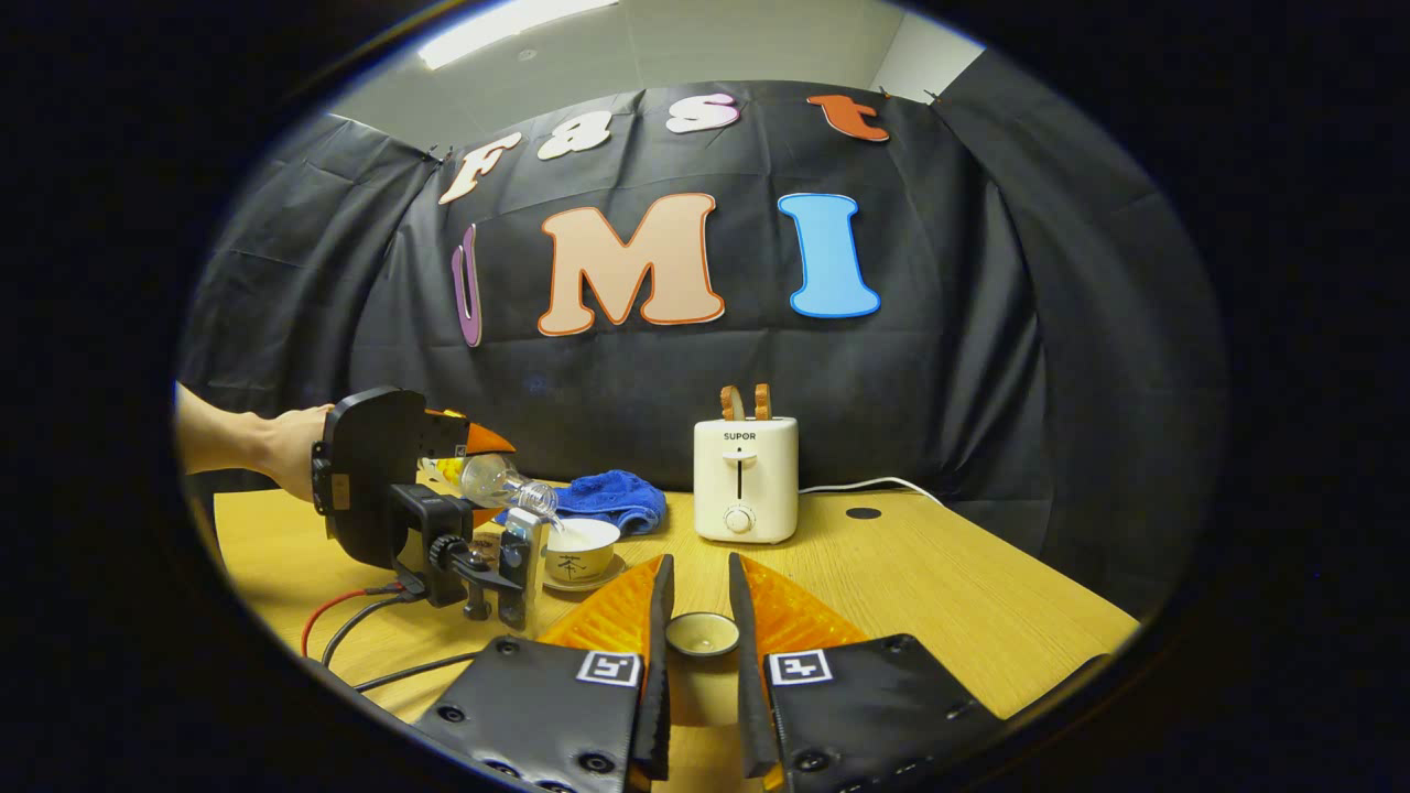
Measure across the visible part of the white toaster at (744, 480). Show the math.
True size: about 12.5 cm
Opposite edges: (693, 480), (796, 480)
Size in the image = 796 - 693 = 103 px
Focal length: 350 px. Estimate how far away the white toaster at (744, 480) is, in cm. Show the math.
Distance = focal length * true size / size in the image = 350 * 12.5 / 103 = 42.5 cm
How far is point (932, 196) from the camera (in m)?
0.499
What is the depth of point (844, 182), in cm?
54.7
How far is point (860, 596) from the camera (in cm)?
25.0
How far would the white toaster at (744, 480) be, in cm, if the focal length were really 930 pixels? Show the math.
Distance = focal length * true size / size in the image = 930 * 12.5 / 103 = 112.9 cm
